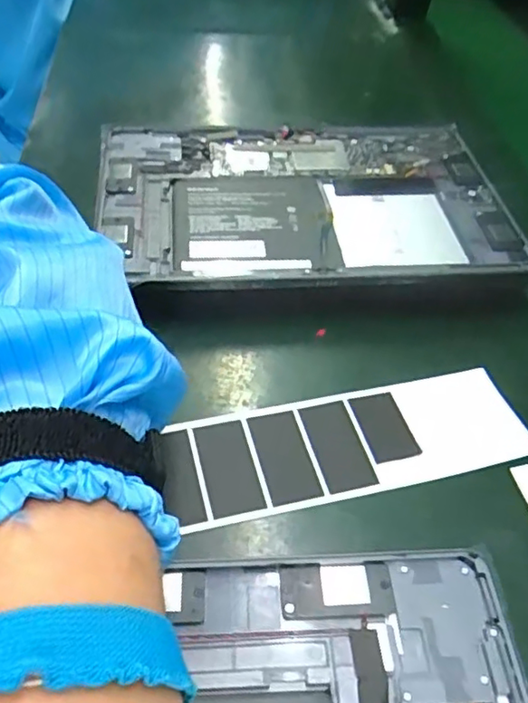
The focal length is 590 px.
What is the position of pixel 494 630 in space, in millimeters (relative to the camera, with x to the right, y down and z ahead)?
(80, 97, 205)

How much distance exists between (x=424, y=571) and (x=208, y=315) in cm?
17.7

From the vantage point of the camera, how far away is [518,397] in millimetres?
313

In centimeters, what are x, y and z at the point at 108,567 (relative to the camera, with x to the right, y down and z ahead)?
(-3.9, 5.4, 14.8)

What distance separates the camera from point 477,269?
0.347 meters

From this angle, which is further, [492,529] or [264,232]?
[264,232]

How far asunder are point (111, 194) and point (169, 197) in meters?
0.036

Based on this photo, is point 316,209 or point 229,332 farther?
point 316,209

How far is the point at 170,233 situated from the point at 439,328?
0.539 feet

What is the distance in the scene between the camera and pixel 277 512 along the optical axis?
26.3 cm

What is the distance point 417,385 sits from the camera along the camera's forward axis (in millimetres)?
316

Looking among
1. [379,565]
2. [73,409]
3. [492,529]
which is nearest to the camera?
[73,409]

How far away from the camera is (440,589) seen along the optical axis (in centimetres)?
21.5

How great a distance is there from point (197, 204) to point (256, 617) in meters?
0.249

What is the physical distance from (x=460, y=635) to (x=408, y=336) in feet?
0.556

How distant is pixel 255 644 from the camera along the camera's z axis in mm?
203

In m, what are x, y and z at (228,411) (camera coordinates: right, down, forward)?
(-0.018, 0.030, 0.299)

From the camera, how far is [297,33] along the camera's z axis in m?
0.827

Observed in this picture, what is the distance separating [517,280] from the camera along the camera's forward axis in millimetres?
344

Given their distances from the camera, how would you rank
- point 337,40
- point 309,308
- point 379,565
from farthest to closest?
point 337,40
point 309,308
point 379,565

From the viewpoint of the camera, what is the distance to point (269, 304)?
333mm

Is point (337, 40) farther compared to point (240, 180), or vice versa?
point (337, 40)

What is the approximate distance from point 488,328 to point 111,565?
0.861 ft
